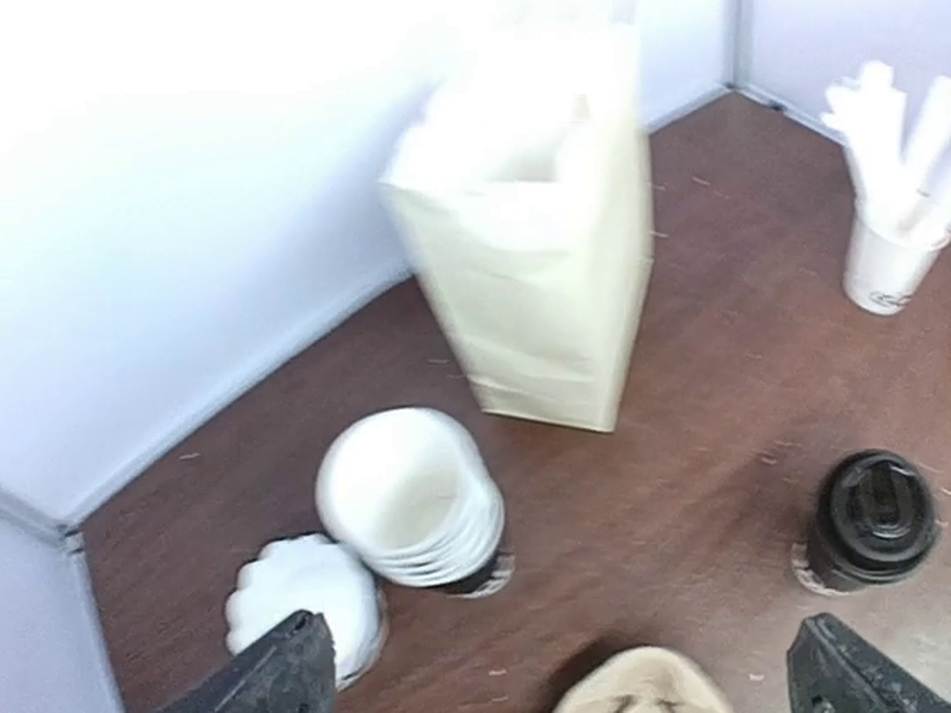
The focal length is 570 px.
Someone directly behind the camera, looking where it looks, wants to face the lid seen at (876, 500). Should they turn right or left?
Right.
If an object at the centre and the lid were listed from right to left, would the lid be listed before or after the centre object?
Before.
